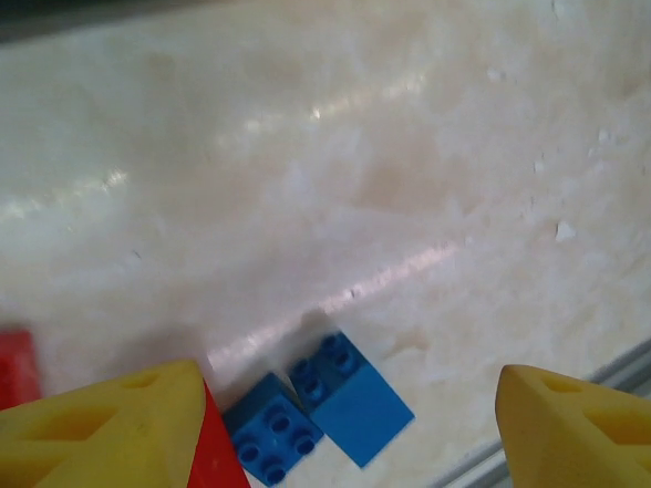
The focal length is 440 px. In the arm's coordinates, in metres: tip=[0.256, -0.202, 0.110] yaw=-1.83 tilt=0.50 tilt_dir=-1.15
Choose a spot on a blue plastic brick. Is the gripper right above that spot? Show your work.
Blue plastic brick: at (271, 433)
Going straight down, the gripper lands at: (258, 275)
Gap right in the image ≈ -0.001 m
Gap up in the image ≈ -0.059 m
Image right, in the arm's axes = (cos(yaw), sin(yaw)) = (cos(-1.83), sin(-1.83)) = (-0.256, -0.967)
Image up, in the arm's axes = (-sin(yaw), cos(yaw)) = (0.967, -0.256)
Move = gap right · image right + gap up · image up = -0.001 · (-0.256, -0.967) + (-0.059) · (0.967, -0.256) = (-0.057, 0.016) m
Target = tip + move = (0.256, -0.202) + (-0.057, 0.016) = (0.199, -0.186) m
Length of the move = √((-0.057)² + 0.016²) = 0.059 m
Lined up (within 0.02 m)? 0.059 ≥ 0.02, so no
